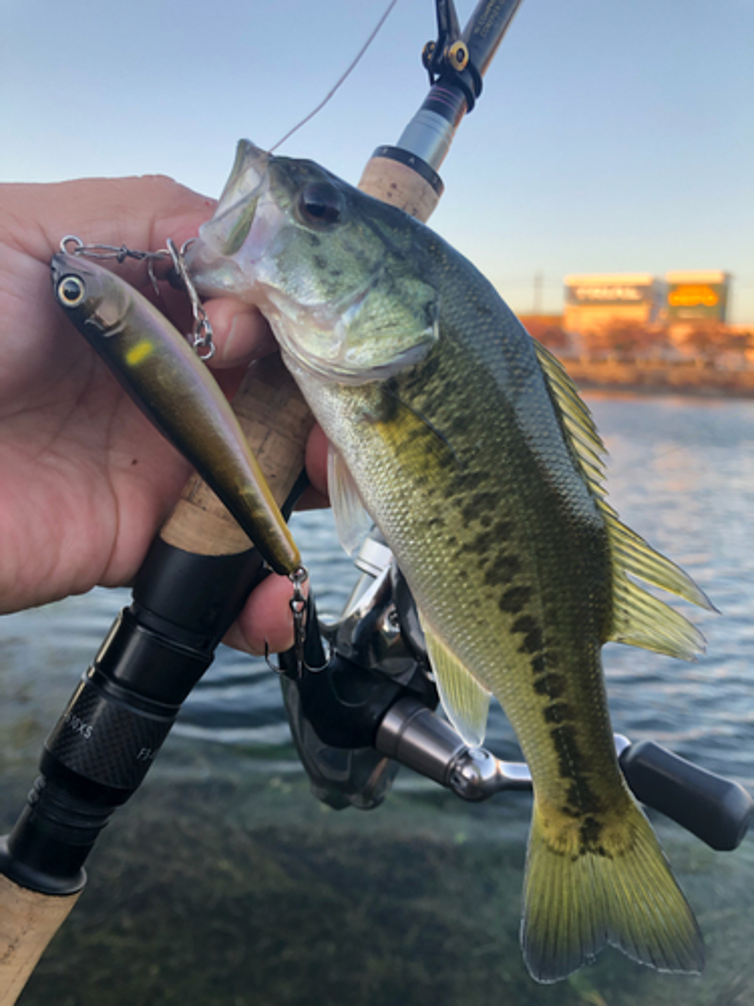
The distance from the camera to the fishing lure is 21.7cm.
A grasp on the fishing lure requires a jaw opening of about 1.7cm.
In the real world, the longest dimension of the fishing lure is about 9.3cm.
